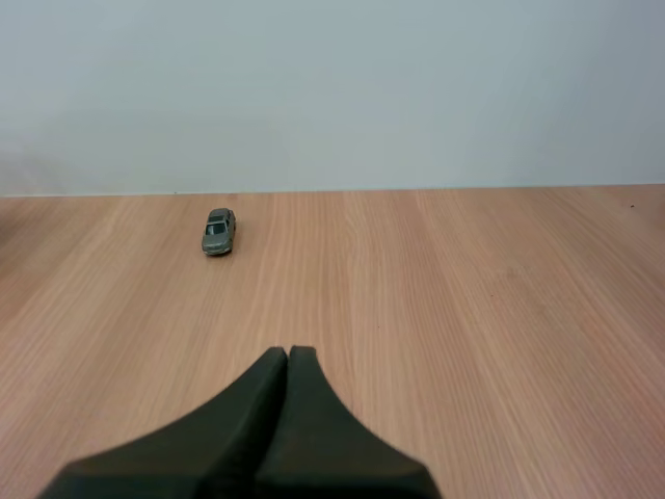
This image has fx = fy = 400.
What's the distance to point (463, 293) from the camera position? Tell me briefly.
Approximately 33 cm.
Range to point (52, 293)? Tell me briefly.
Depth: 34 cm.
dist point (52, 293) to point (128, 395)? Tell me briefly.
Roughly 15 cm.
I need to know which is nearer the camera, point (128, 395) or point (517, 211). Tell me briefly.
Closer: point (128, 395)
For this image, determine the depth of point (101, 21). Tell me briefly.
Point (101, 21) sits about 38 cm away.
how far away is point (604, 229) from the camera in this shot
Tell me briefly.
Roughly 41 cm.
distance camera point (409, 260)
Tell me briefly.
Approximately 37 cm.
